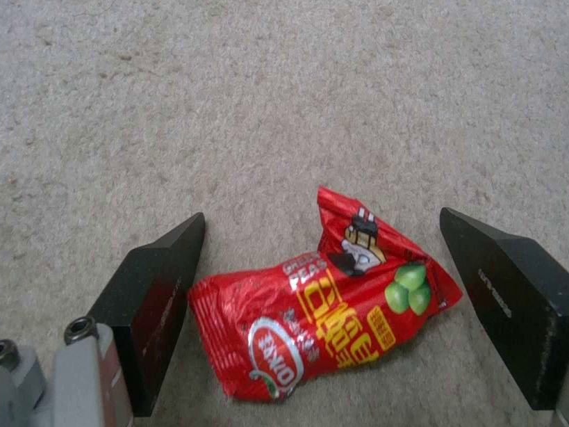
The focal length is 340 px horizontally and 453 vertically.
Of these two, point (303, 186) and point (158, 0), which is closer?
point (303, 186)

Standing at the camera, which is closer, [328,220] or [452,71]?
[328,220]

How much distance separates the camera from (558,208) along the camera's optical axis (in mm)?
135

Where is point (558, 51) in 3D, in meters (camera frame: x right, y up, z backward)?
(0.151, 0.067, -0.182)

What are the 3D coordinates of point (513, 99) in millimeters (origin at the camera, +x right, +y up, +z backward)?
(113, 42, -164)

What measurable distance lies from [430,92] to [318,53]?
57mm

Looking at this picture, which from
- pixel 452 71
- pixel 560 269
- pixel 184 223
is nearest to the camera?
pixel 560 269

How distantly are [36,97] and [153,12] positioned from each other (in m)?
0.065

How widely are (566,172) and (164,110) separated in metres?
0.178

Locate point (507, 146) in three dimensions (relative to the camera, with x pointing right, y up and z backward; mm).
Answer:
(101, 23, -150)

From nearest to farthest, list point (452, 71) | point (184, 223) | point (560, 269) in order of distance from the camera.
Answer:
1. point (560, 269)
2. point (184, 223)
3. point (452, 71)

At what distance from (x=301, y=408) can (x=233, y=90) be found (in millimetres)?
108

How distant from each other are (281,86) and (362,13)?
67 mm

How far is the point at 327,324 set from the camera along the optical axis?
95mm

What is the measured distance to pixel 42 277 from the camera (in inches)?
4.57

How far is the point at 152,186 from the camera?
0.439 ft

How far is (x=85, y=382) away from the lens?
6.5 centimetres

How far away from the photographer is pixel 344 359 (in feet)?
0.318

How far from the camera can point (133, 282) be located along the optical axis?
9.1cm

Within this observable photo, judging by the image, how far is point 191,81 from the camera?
0.161 meters

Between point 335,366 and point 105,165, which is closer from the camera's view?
point 335,366

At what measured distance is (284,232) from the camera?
0.127m

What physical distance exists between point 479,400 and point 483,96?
113 mm
